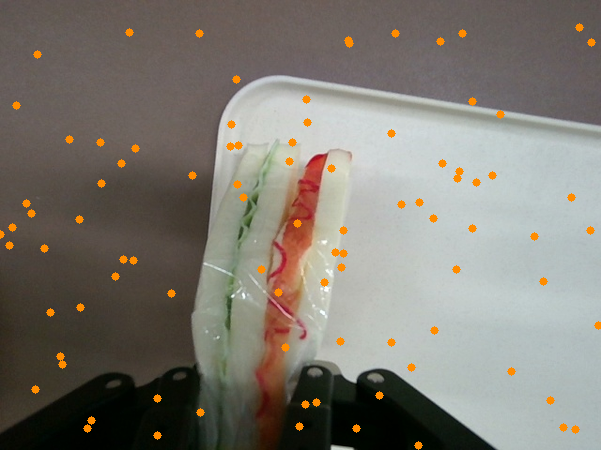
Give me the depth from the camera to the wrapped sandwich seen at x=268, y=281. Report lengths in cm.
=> 12.2 centimetres
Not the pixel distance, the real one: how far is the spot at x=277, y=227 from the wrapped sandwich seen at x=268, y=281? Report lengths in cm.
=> 2.2 centimetres
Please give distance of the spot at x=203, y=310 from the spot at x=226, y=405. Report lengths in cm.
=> 3.0 centimetres
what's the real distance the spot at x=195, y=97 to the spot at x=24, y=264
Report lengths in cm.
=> 15.5 centimetres
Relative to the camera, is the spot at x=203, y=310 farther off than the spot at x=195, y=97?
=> no
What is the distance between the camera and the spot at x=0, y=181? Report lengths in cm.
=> 22.5 centimetres
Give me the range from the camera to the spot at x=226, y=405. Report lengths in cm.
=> 10.9 centimetres
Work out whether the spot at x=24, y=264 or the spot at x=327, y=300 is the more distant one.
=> the spot at x=24, y=264
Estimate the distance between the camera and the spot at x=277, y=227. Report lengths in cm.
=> 13.4 centimetres
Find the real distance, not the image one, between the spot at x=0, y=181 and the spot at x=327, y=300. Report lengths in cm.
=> 22.6 centimetres
